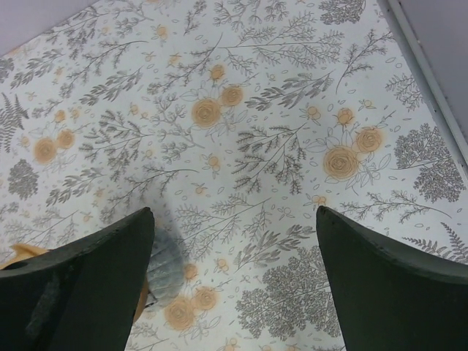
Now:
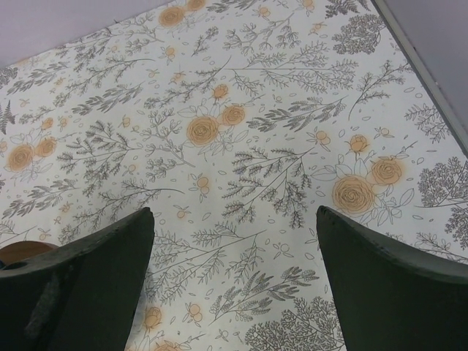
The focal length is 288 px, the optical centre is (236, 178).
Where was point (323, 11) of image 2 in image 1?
out of view
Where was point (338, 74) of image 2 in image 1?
[326, 47]
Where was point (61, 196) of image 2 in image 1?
[92, 183]
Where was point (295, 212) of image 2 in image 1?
[294, 181]
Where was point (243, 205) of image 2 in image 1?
[250, 179]
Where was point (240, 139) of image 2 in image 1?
[241, 119]
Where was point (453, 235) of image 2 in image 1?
[419, 190]
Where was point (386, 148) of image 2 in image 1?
[368, 119]
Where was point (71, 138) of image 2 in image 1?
[86, 129]
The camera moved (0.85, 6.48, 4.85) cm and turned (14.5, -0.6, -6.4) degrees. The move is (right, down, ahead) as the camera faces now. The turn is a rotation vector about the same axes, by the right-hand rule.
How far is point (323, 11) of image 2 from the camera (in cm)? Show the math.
Match in image 1: out of view, so can't triangulate
Depth by eye ≈ 36.3 cm
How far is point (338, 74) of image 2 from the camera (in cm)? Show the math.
Match in image 1: (326, 47)
Lens distortion: small
With the camera's turn undone = (326, 47) rotated by (-14.5, 0.6, 6.4) degrees = (332, 137)
Parallax in y = 137 − 74 = 63 px
Pixels from centre = 137 − 178 = -41 px
Depth = (focal length × move down − pixels from centre × move ahead) ÷ parallax = (288 × 6.48 − (-41) × 4.85) ÷ 63 = (1866.24 − (-198.85)) ÷ 63 = 2065.09 ÷ 63 = 32.8 cm
